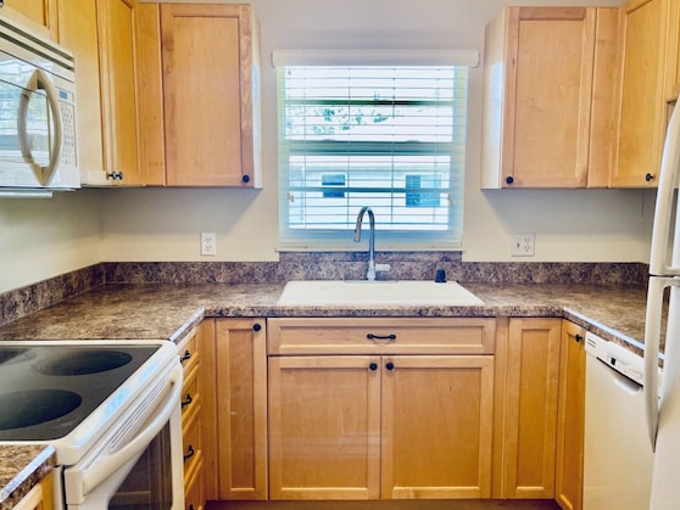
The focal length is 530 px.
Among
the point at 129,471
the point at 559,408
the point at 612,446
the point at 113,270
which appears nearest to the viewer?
the point at 129,471

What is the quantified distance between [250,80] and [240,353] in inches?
43.6

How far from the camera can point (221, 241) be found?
252 centimetres

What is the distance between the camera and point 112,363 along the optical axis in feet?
4.39

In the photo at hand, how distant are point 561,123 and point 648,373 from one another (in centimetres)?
132

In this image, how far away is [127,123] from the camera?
6.78ft

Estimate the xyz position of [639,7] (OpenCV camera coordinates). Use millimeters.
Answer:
(1169, -966, 2080)

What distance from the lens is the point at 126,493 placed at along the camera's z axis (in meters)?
1.13

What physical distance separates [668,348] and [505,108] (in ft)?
4.39

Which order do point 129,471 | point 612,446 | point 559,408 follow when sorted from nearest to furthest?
point 129,471 → point 612,446 → point 559,408

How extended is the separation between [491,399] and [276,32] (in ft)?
6.12

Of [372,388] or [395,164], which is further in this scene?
[395,164]

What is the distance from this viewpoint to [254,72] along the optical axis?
2.21m

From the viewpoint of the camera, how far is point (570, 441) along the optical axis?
1.95m

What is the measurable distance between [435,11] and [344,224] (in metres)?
1.07

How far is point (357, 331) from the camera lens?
2.01 meters

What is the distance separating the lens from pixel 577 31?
2.19m

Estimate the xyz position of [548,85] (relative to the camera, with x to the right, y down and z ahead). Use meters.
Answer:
(0.87, -0.71, 2.21)

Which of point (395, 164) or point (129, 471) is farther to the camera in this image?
point (395, 164)

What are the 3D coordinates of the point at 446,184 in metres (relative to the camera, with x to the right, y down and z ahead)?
(0.52, -0.34, 2.56)

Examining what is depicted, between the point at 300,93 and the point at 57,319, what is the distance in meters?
1.44

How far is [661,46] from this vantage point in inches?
76.8

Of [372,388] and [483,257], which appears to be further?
[483,257]
